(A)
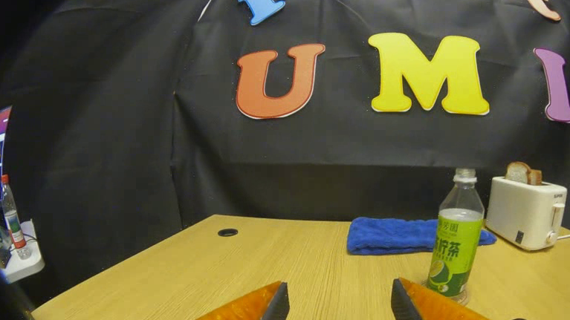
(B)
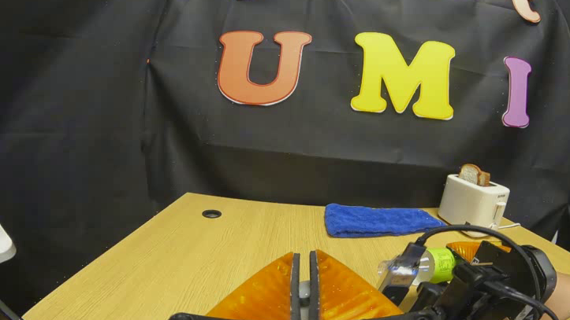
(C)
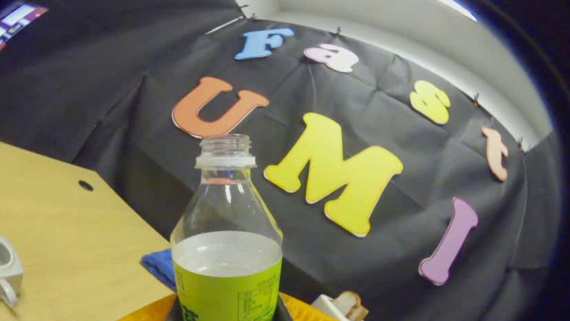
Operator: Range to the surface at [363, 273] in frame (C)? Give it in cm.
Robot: 50.1 centimetres.
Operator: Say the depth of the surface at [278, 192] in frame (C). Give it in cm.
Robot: 63.8 centimetres.
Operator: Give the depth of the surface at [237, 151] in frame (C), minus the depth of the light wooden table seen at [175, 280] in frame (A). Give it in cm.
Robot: -21.5 centimetres.
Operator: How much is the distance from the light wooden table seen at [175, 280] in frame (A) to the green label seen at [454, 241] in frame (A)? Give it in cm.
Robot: 42.5 centimetres.
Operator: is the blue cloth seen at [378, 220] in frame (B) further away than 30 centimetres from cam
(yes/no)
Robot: Yes.
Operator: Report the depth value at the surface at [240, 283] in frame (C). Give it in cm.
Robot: 8.2 centimetres.
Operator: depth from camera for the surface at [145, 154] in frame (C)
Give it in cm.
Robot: 71.3 centimetres.
